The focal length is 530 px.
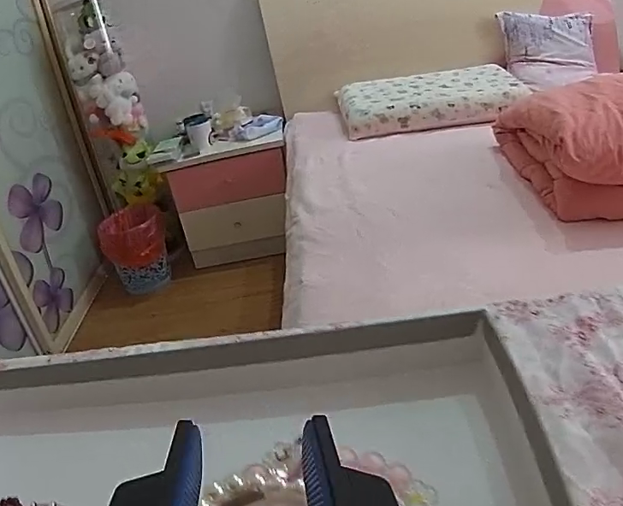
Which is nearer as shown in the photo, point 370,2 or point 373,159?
point 373,159

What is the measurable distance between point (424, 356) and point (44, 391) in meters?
0.23

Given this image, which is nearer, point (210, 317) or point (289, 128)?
point (210, 317)

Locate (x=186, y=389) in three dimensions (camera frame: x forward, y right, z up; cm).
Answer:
(28.1, -6.9, -7.6)

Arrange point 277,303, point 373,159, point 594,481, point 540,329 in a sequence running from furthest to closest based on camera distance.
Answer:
point 277,303 → point 373,159 → point 540,329 → point 594,481

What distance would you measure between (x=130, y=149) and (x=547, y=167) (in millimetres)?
1549

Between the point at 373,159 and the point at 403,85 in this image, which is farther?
the point at 403,85

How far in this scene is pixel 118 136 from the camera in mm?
1983

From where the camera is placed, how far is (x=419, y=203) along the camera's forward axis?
1211 mm

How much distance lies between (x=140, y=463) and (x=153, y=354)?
63 millimetres

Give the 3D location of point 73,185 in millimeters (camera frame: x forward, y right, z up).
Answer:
(2018, -975, 298)

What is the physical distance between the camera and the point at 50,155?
6.106ft

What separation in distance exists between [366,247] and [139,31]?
1523mm

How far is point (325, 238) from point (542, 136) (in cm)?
55.9

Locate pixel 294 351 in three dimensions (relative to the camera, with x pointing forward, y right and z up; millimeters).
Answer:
(276, -9, -52)

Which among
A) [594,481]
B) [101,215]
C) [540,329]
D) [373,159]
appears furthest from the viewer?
[101,215]

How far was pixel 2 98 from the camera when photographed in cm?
156.2

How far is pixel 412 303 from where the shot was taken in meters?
0.89

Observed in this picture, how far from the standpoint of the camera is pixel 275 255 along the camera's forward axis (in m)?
2.04

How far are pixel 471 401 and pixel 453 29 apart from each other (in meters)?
2.00

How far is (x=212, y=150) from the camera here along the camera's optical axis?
1.89m

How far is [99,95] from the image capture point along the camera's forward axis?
1886 mm

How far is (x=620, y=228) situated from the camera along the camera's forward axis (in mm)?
974
